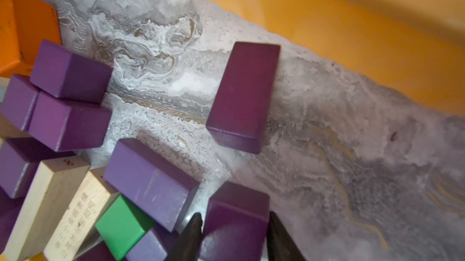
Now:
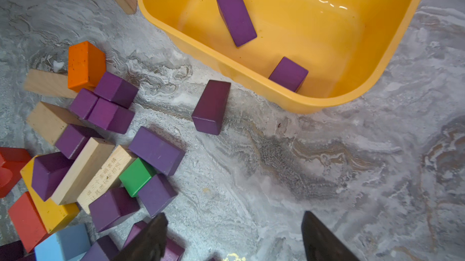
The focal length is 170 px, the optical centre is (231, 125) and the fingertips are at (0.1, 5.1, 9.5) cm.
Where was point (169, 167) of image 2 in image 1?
[174, 216]
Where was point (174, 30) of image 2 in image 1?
out of view
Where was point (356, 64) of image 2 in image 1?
out of view
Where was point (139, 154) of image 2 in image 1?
[120, 189]
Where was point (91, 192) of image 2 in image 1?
[60, 245]
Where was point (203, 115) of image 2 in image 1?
[231, 124]
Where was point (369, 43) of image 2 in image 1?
out of view
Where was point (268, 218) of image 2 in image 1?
out of view
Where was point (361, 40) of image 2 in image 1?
out of view
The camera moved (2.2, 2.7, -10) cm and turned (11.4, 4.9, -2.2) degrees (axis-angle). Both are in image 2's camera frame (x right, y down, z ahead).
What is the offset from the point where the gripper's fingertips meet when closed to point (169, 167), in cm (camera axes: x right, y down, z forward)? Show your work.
Same point in image 1: (174, 216)
Lens distortion: small
Without the rotation = (174, 216) rotated by (-11.4, -4.9, 2.2) degrees = (143, 267)
Shift in y = 267 − 167 = 100 px
Pixels from centre = 267 − 125 = 142 px
Depth = (focal length × move down − pixels from centre × move ahead) ÷ shift = (170 × 2.7 − 142 × (-10)) ÷ 100 = (459 − (-1420)) ÷ 100 = 1879 ÷ 100 = 18.8 cm
Right of the camera ≈ -6.8 cm
Down from the camera ≈ 4.3 cm
Offset = (right, down, depth) − fingertips = (-6.8, 4.3, 18.8) − (0.1, 5.1, 9.5) = (-6.9, -0.8, 9.3) cm
Between the fingers? no
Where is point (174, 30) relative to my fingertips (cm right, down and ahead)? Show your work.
Same point in image 1: out of view, so can't triangulate
Depth ≈ 16.0 cm
Right of the camera ≈ -5.3 cm
Down from the camera ≈ -8.4 cm
Offset = (right, down, depth) − fingertips = (-5.3, -8.4, 16.0) − (0.1, 5.1, 9.5) = (-5.4, -13.5, 6.5) cm
Between the fingers? no
